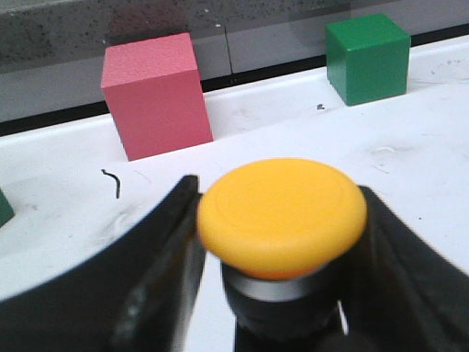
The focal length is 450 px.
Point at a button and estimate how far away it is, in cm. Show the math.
Pixel: (278, 218)
Endpoints: (200, 238), (363, 197)
Size in pixels = sqrt((363 - 200)^2 + (238 - 197)^2) = 168 px
Physical size: about 3.7 cm
Depth = focal length * physical size / size in pixels = 450 * 3.7 / 168 = 9.9 cm
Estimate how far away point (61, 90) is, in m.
0.353
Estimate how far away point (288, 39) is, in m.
0.377
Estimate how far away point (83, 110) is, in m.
0.367
